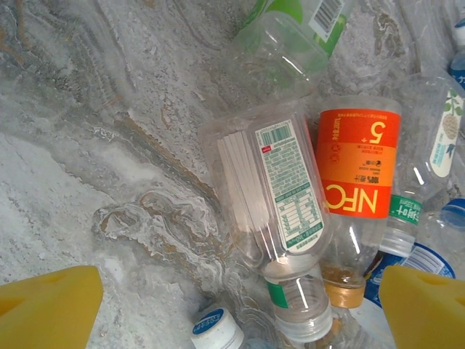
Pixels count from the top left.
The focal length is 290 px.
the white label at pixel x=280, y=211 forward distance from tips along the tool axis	7 cm
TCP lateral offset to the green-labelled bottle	right by 3 cm
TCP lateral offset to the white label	right by 2 cm
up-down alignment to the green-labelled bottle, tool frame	up by 8 cm
